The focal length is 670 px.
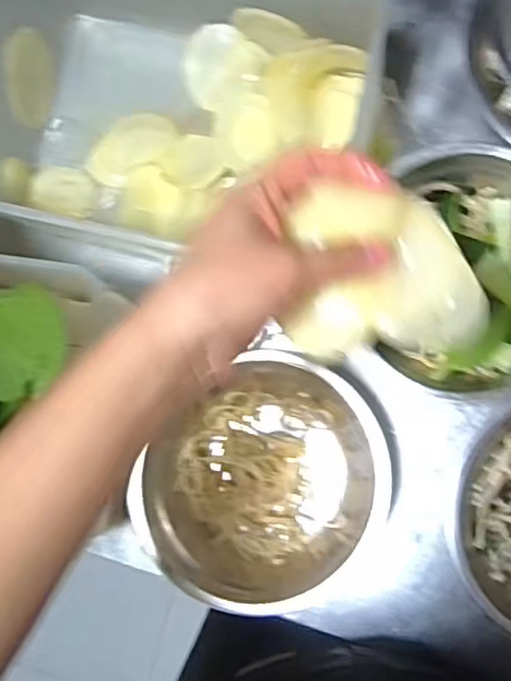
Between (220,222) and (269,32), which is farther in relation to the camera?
(269,32)

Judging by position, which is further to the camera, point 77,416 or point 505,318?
point 505,318

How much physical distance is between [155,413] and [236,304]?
61 millimetres

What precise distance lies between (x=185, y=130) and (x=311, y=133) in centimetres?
11.1

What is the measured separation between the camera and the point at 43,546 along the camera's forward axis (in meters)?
0.290

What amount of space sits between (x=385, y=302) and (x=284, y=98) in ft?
0.916

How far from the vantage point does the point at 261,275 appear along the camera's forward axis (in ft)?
0.965

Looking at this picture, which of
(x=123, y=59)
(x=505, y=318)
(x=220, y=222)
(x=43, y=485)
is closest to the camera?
(x=43, y=485)

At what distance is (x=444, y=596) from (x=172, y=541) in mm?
222

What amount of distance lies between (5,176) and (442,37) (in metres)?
0.389

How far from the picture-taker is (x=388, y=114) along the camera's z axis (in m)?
0.574

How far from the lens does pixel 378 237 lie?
32.7cm

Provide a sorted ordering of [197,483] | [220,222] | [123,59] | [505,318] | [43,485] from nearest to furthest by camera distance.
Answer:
[43,485], [220,222], [505,318], [197,483], [123,59]

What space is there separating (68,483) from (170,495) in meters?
0.279

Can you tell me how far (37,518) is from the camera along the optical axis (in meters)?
0.284

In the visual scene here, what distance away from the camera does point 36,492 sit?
28.3 cm

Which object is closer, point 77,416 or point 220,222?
point 77,416

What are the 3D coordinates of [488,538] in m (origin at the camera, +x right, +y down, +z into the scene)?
(0.181, 0.154, 0.487)

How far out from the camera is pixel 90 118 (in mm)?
634

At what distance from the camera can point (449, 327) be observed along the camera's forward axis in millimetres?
329

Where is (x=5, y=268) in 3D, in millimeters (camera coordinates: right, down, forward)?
(-167, -48, 500)

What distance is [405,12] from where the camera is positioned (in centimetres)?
57.1

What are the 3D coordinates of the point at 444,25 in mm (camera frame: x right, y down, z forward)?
(163, -268, 562)
